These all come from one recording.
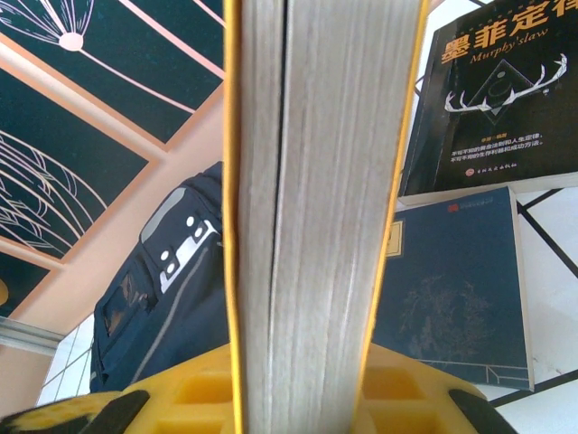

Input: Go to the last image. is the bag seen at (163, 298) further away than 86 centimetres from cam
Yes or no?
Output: no
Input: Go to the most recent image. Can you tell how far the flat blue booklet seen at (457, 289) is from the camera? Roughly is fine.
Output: about 23 centimetres
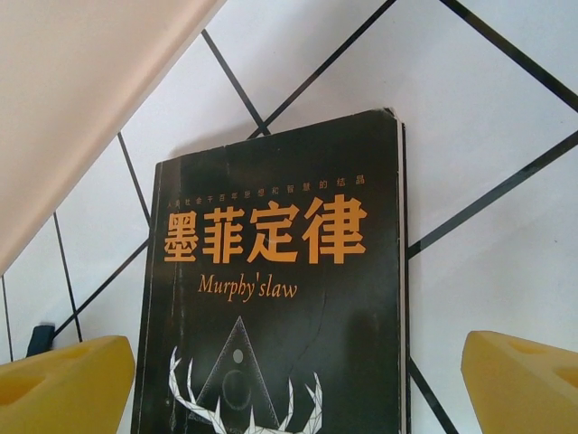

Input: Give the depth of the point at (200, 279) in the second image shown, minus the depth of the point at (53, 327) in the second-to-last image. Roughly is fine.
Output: -65 centimetres
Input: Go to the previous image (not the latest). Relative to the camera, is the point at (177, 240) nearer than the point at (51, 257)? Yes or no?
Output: yes
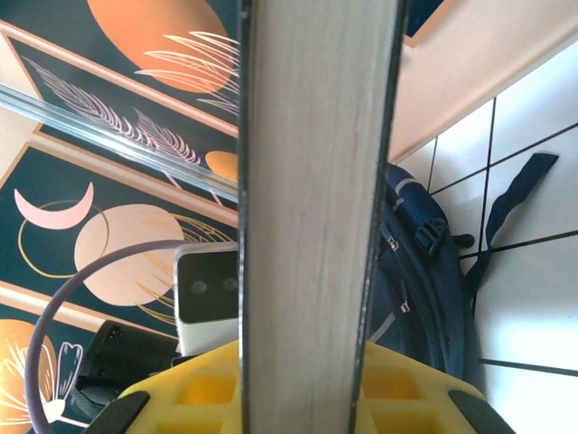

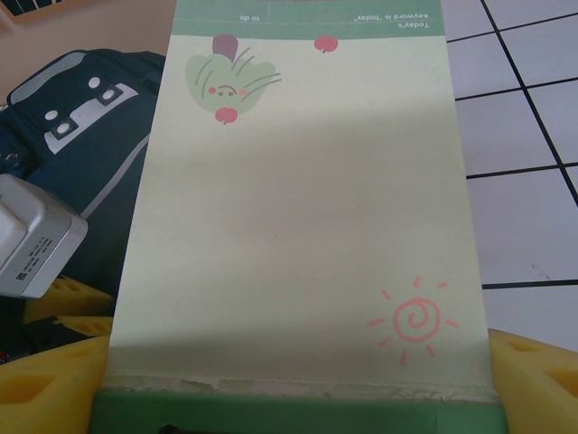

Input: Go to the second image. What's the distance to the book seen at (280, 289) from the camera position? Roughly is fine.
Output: about 15 centimetres
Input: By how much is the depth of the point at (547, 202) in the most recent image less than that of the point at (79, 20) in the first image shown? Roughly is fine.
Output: 15 centimetres
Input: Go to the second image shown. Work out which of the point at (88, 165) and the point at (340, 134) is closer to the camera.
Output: the point at (340, 134)
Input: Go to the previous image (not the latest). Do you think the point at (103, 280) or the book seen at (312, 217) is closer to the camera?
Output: the book seen at (312, 217)
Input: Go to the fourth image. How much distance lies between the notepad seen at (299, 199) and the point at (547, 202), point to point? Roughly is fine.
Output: about 27 centimetres
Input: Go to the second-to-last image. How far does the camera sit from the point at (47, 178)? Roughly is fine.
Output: about 85 centimetres
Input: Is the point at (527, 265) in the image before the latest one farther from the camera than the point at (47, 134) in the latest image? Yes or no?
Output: no
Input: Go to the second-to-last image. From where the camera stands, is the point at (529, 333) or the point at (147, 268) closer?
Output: the point at (529, 333)
